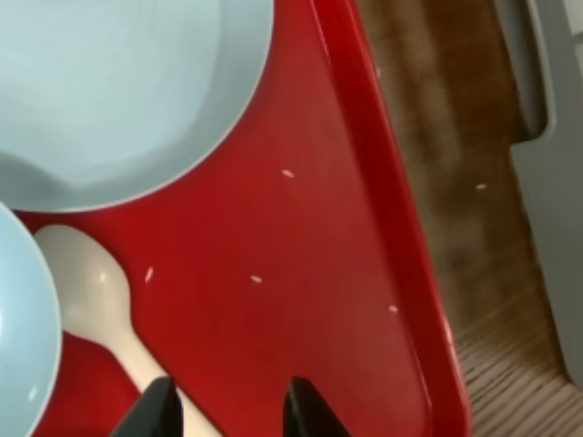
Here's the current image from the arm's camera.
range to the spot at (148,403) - 0.084m
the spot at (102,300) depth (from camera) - 0.249m
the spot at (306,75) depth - 0.305m
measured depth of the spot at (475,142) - 0.366m
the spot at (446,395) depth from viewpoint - 0.342m
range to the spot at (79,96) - 0.248m
